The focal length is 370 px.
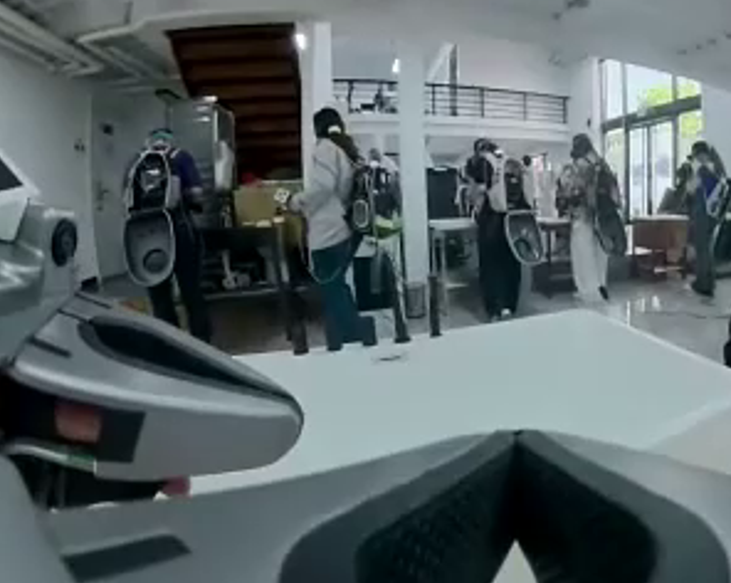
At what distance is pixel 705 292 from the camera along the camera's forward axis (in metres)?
2.579

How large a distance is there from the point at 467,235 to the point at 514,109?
2150 mm

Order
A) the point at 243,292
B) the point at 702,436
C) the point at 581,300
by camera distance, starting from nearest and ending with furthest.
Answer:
1. the point at 702,436
2. the point at 581,300
3. the point at 243,292

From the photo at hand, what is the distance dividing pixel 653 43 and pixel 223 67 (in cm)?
486.8

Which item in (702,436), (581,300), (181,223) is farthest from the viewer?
(581,300)

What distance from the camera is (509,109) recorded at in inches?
160.41

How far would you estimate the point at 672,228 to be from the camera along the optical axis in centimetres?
301.5

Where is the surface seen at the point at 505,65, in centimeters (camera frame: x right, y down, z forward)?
(159.9, -290.2, 397.5)

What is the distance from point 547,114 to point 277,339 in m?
4.016

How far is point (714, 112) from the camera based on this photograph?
9.052ft

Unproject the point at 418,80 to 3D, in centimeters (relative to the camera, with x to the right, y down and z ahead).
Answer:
(36.7, -186.0, 299.7)

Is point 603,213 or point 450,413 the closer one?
point 450,413

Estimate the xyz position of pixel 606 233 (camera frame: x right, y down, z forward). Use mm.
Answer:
(1952, -458, 2584)

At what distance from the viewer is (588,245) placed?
2.769 metres

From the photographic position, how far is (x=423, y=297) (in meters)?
3.278

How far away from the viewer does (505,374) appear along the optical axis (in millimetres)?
797

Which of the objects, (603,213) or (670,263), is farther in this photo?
(670,263)

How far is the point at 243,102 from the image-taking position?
3995 millimetres

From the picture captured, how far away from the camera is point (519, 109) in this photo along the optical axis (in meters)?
4.050

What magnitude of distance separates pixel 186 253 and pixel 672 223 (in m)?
4.485

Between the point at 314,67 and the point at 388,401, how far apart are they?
3498mm

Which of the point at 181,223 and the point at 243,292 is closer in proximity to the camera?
the point at 181,223

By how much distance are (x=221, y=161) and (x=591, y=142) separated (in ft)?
11.055
